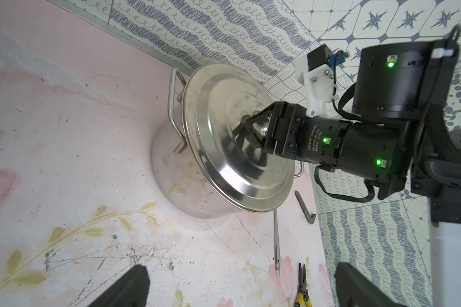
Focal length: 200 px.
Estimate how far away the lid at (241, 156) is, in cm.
32.2
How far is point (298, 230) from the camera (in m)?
0.65
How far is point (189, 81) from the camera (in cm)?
30.0
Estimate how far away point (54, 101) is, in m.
0.32
